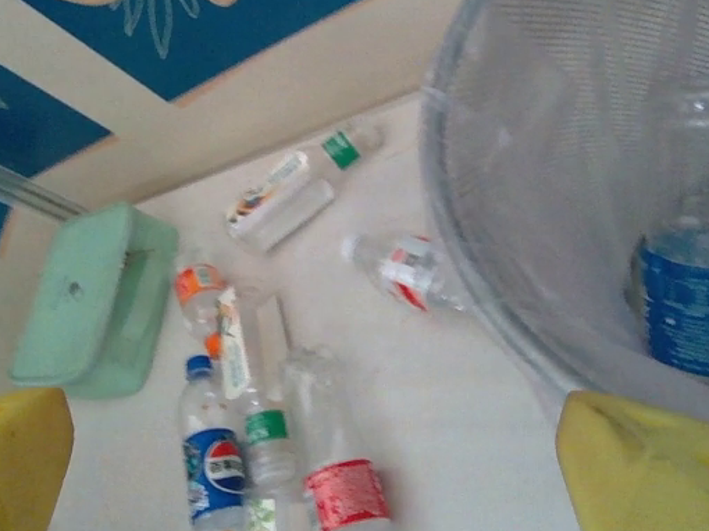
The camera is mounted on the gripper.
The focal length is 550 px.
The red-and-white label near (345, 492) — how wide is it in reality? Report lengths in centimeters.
About 5.7 cm across.
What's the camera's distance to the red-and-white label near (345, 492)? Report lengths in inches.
I'd estimate 16.4 in.
